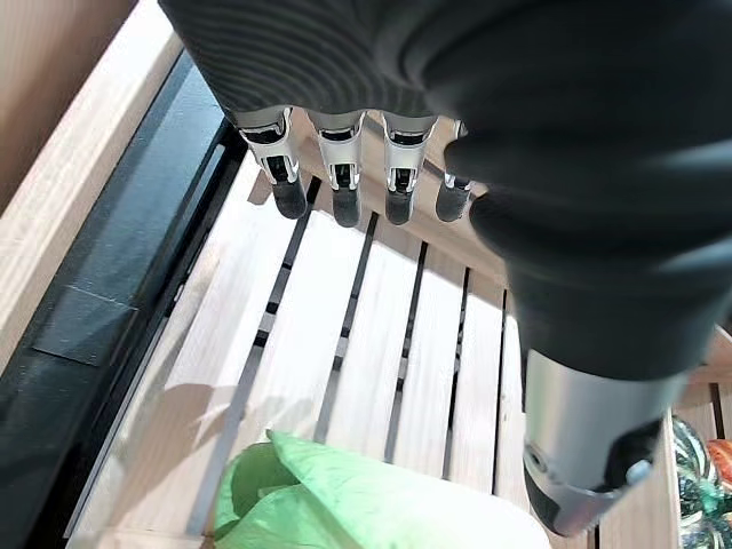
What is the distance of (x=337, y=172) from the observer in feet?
0.497

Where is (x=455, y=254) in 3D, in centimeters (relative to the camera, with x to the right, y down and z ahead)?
(10.0, -5.0, 43.8)

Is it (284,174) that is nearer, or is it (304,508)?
(284,174)

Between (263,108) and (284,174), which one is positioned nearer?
(263,108)

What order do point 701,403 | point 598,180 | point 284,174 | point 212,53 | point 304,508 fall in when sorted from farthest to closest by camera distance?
point 701,403 → point 304,508 → point 284,174 → point 212,53 → point 598,180

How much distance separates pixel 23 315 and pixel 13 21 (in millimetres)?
102

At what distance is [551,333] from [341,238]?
0.313m

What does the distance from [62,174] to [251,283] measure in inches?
6.89

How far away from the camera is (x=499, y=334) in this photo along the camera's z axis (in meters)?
0.472

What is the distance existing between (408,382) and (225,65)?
1.125ft

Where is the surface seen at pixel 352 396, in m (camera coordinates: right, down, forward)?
(-0.020, 0.097, 0.343)

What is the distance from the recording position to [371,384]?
0.355 metres

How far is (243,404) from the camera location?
287 millimetres

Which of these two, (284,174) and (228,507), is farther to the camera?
(228,507)

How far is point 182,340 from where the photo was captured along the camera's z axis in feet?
0.879

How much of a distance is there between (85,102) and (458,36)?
0.158 meters

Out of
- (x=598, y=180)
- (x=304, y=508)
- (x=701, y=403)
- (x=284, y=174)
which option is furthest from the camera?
(x=701, y=403)

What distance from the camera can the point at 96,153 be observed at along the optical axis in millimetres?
136

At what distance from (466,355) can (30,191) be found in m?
0.400

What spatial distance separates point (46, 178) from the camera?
0.132 meters

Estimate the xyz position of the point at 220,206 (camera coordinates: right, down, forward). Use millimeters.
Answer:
(-128, -74, 300)

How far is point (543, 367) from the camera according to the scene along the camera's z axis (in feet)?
0.222

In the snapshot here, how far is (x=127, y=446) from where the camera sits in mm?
235
